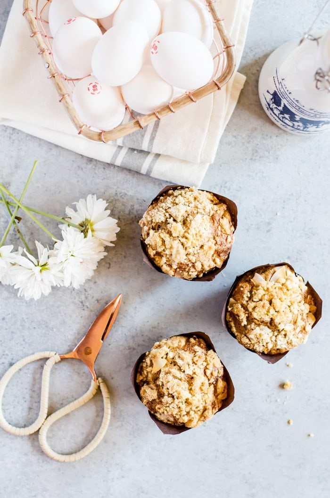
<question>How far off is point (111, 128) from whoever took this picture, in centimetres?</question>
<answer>It's 52.1 cm away.</answer>
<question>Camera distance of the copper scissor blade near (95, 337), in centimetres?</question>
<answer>The depth is 57.6 cm.</answer>
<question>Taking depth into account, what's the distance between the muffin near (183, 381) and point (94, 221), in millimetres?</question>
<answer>Estimated: 147 mm.</answer>
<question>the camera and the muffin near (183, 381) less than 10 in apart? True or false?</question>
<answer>False.</answer>
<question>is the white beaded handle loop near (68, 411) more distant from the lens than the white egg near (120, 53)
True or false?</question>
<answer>True.</answer>
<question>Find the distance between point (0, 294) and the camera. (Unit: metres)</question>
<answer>Roughly 0.595 m.</answer>
